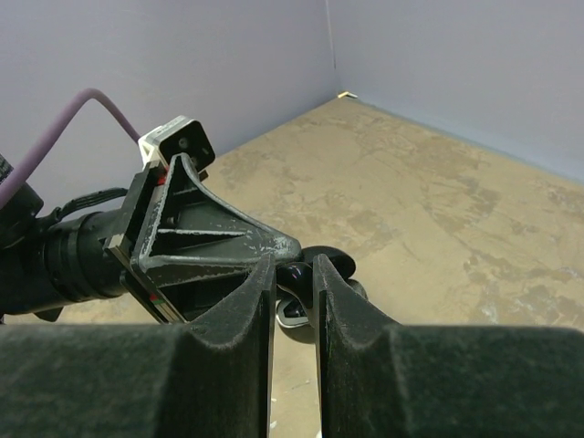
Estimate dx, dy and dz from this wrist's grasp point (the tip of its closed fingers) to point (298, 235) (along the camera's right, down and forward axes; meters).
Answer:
(0.002, 0.001, 0.342)

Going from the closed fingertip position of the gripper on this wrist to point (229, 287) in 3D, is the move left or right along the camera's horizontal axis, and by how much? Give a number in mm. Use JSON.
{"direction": "left", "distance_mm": 40}

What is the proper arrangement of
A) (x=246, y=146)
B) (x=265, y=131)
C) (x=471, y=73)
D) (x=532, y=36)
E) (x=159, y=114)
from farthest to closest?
(x=265, y=131) > (x=246, y=146) > (x=159, y=114) > (x=471, y=73) > (x=532, y=36)

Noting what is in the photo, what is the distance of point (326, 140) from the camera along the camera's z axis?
664 mm

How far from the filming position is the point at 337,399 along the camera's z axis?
65mm

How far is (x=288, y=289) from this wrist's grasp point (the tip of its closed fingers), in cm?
1.2

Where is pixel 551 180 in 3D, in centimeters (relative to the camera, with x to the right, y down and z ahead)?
(33.9, -5.8, 47.4)

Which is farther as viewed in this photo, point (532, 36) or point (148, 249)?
point (532, 36)

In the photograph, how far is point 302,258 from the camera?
189 mm

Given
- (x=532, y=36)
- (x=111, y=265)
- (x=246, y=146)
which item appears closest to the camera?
(x=111, y=265)

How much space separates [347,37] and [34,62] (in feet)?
1.801

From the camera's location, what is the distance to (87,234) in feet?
0.717

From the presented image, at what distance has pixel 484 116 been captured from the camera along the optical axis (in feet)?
1.821

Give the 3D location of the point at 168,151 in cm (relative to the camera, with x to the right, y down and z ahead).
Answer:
(-10.0, -5.5, 27.5)

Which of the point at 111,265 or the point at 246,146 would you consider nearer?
the point at 111,265

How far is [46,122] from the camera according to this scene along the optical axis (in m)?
0.552

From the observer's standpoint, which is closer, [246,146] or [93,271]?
[93,271]

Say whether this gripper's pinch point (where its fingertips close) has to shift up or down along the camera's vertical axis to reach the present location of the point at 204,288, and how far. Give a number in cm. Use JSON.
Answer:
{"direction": "down", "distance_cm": 2.3}

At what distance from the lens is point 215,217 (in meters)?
0.214

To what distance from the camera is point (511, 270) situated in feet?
1.269

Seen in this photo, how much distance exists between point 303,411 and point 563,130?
475 mm

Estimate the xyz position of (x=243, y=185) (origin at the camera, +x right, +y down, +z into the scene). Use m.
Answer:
(-0.093, -0.065, 0.610)

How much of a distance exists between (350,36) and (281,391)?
0.667 meters

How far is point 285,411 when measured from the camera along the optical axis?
326 mm

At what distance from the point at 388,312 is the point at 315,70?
23.29 inches

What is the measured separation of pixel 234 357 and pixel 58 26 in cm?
64.1

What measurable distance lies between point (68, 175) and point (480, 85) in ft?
2.225
